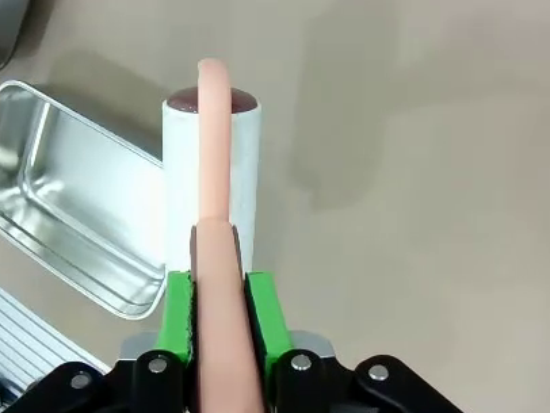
- camera to the point at column 378, row 136 distance pls
- About 0.316 metres
- Find the real distance, not the image one, between the point at column 268, row 255 and the point at column 313, row 308.
- About 0.053 metres
- Depth estimate for the point at column 313, row 308, please.
- About 0.365 metres
- Out of the point at column 72, row 379 and the point at column 244, row 159, which one is the farther away?
- The point at column 244, row 159
